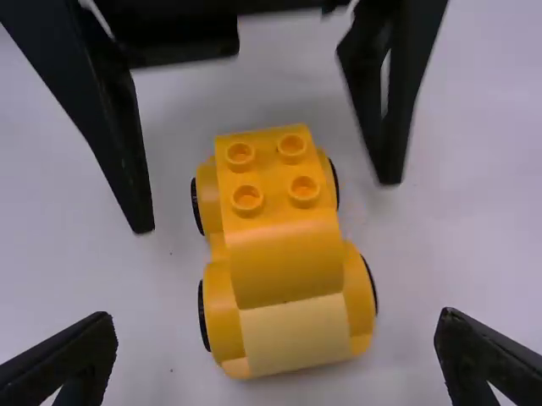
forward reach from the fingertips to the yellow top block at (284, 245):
7 millimeters
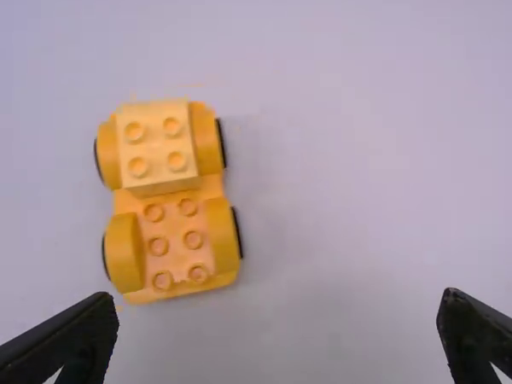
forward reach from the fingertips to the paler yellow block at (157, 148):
67 millimeters
